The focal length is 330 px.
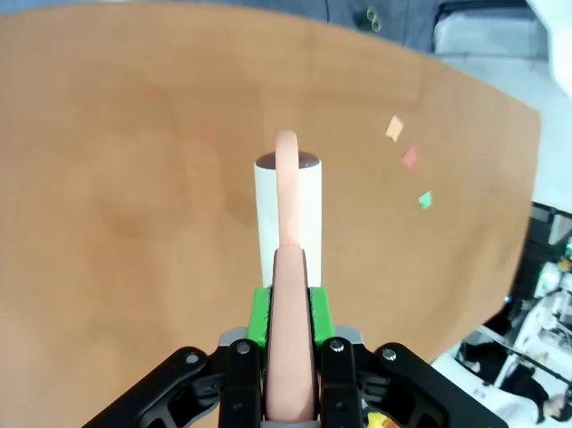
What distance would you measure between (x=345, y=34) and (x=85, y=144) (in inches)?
10.66

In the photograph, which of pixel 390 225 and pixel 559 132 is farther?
pixel 559 132

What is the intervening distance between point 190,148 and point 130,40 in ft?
0.347

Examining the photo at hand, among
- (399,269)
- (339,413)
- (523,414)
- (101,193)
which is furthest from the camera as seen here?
(523,414)

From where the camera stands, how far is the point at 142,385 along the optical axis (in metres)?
0.082

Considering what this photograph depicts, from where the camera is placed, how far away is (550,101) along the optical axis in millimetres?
1014

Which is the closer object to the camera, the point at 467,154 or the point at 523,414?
the point at 467,154

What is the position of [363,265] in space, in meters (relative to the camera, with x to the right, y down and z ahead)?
(0.100, 0.066, 0.411)

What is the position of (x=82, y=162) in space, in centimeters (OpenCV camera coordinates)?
(-15.9, -4.1, 22.1)

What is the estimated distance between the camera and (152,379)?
0.280 ft

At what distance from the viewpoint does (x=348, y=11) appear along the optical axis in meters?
1.127

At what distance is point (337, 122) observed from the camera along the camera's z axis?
0.331 m

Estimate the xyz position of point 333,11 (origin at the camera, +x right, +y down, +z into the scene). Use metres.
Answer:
(0.181, -0.784, 1.095)

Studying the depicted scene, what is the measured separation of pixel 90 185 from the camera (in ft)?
0.749

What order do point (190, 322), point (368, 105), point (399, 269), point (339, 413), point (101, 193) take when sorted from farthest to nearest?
point (399, 269)
point (368, 105)
point (190, 322)
point (101, 193)
point (339, 413)

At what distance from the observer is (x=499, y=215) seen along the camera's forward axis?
614 mm

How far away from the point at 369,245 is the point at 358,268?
32mm

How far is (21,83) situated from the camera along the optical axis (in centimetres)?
17.6

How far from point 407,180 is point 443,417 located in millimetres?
375

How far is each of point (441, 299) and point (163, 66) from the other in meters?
0.585

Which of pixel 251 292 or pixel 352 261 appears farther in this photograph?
pixel 352 261

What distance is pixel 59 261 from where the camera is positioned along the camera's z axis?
0.227 meters

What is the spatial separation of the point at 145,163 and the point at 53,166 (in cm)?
7.7
